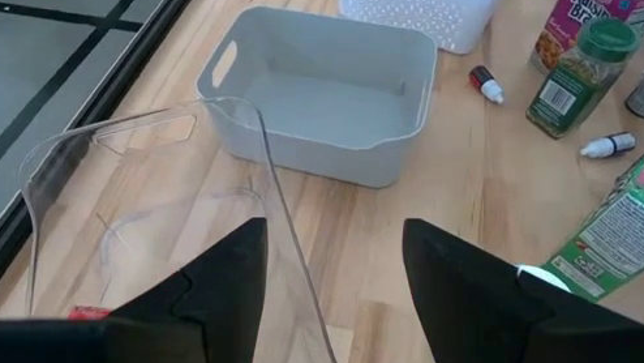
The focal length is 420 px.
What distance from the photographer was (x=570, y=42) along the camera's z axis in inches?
16.59

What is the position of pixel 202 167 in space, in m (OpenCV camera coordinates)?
(-0.117, -0.013, 0.405)

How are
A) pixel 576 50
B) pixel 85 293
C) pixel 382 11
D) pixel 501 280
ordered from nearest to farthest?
1. pixel 501 280
2. pixel 85 293
3. pixel 576 50
4. pixel 382 11

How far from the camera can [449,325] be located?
8.3 cm

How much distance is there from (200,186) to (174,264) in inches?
3.11

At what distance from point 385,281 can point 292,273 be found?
75mm

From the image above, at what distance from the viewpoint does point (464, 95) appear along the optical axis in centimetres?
46.0

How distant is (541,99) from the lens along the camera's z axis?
0.42 meters

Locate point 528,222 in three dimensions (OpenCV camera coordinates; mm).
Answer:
(179, 35, 376)

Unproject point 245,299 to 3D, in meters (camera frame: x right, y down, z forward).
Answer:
(-0.015, 0.023, 0.082)

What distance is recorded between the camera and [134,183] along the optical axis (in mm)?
394

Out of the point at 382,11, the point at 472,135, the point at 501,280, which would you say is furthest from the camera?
the point at 382,11

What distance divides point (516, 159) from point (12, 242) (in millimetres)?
461

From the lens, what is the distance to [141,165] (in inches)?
15.98

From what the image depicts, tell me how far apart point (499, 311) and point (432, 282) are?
24 mm

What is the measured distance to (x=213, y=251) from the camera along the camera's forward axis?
85 millimetres

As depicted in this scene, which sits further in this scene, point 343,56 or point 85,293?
point 343,56

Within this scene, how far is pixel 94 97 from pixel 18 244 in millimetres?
167

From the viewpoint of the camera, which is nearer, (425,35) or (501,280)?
(501,280)

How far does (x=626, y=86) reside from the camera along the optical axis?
470 millimetres

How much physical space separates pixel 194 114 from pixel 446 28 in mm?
295

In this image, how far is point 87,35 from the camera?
6.053 ft
